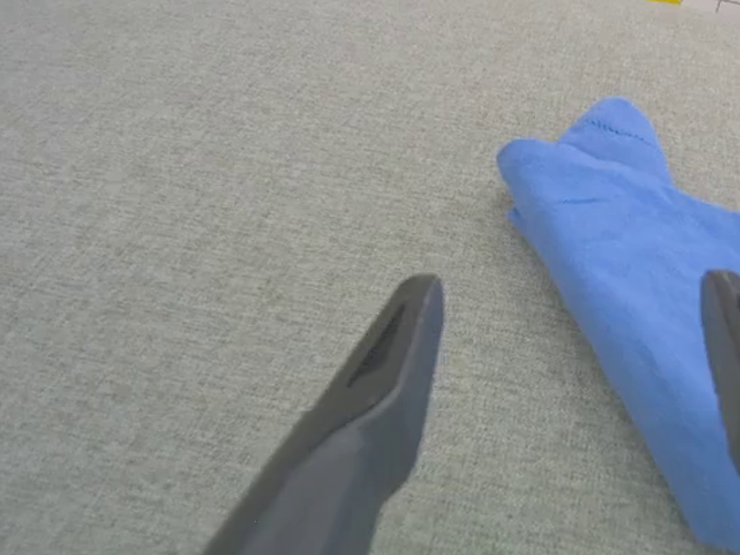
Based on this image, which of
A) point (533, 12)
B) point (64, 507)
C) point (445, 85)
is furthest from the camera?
point (533, 12)

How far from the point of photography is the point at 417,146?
25.2cm

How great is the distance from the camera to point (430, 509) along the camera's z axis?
15.9 centimetres

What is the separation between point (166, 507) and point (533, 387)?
0.09 meters

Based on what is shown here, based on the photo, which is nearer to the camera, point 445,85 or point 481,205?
point 481,205

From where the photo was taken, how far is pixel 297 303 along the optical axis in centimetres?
20.5

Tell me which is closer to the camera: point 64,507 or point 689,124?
point 64,507

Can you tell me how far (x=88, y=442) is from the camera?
184mm

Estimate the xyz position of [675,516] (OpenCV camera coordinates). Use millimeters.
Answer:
(72, 58, 148)

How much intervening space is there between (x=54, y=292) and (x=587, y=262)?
6.07 inches

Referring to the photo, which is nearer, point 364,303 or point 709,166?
point 364,303

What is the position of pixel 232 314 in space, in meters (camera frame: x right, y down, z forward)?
(-0.038, 0.010, 0.205)

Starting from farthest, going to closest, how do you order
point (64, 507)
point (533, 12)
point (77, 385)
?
point (533, 12), point (77, 385), point (64, 507)

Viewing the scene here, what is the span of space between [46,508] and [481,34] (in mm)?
257

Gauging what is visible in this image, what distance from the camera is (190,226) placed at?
0.23m

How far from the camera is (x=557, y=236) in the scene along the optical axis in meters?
0.19

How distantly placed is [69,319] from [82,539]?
0.07 metres

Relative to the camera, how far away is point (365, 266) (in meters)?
0.21

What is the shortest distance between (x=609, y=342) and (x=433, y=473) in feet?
0.18

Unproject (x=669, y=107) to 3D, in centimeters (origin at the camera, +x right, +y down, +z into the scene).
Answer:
(12.6, -7.4, 26.2)

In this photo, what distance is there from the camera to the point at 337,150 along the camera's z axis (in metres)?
0.26

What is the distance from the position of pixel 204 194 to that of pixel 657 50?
219 mm

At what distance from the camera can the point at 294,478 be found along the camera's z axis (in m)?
0.08
